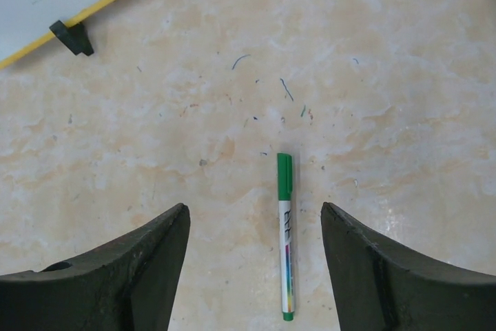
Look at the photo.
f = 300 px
Prompt: left/right distance from the fingertips to the whiteboard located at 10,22
A: 23.5 cm right B: 23.5 cm left
Response: B

Prompt: Measure the gap from the fingertips to the small green marker cap located at 284,158.
A: 24.6 cm B: 16.7 cm C: 11.4 cm
Response: C

Prompt: What's the camera's distance to the whiteboard?
A: 17.9 cm B: 43.8 cm C: 28.0 cm
Response: C

